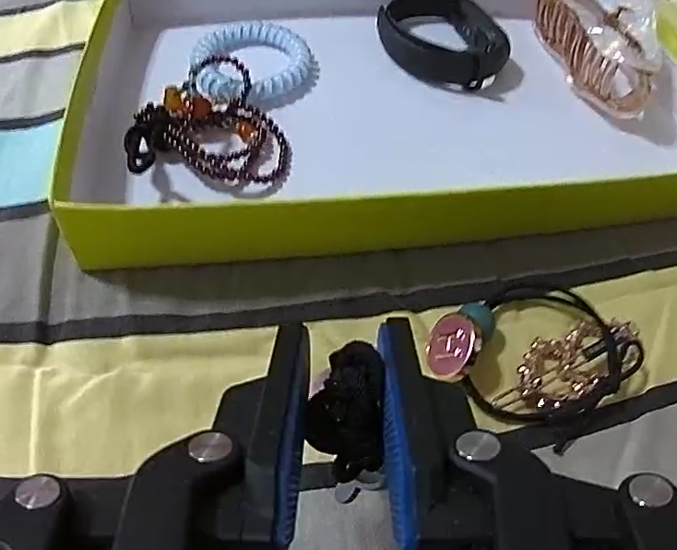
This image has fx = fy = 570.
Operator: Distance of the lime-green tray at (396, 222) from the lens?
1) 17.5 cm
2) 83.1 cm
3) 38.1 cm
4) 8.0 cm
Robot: 1
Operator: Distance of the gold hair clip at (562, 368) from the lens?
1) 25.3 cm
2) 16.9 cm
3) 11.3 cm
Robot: 2
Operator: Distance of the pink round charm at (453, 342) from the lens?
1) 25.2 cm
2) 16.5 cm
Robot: 2
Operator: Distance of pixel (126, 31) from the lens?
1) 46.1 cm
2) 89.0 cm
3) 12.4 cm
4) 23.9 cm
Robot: 4
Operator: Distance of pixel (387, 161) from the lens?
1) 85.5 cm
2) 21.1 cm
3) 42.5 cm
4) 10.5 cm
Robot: 2
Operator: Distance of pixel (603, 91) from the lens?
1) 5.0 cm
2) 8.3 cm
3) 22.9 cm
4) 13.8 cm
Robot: 3
